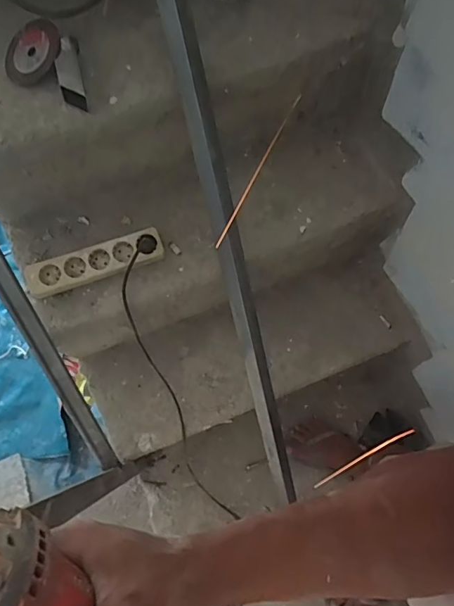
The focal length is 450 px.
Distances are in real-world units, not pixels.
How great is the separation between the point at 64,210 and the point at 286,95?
48.7 cm

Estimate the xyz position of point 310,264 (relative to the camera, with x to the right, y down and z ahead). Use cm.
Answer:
(19.5, -9.0, 105.1)

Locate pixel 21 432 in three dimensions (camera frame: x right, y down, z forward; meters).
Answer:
(-1.024, 0.643, 2.308)

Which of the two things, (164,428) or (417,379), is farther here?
(417,379)

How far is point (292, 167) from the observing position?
36.12 inches

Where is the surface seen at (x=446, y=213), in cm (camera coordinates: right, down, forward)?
(44.9, -18.2, 91.4)

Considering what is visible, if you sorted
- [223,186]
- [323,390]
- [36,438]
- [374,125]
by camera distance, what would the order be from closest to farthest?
[223,186]
[374,125]
[323,390]
[36,438]

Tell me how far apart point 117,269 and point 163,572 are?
24.47 inches

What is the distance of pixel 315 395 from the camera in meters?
1.30

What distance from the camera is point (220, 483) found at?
1.26 meters

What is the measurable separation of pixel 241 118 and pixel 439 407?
31.47 inches

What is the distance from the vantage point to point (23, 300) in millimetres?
712

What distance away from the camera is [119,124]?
71.1cm

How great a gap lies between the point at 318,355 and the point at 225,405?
252 millimetres

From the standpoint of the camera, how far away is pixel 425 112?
779mm

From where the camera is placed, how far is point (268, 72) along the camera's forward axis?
2.641 feet

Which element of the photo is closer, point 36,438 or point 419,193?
point 419,193

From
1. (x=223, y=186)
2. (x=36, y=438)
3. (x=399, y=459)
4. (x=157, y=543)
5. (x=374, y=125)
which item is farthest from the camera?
(x=36, y=438)

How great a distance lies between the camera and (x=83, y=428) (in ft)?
2.75

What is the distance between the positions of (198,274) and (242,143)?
273mm

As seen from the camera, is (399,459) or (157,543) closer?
(157,543)

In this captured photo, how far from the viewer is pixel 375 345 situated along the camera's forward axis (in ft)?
3.63

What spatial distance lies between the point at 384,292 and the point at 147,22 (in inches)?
30.37
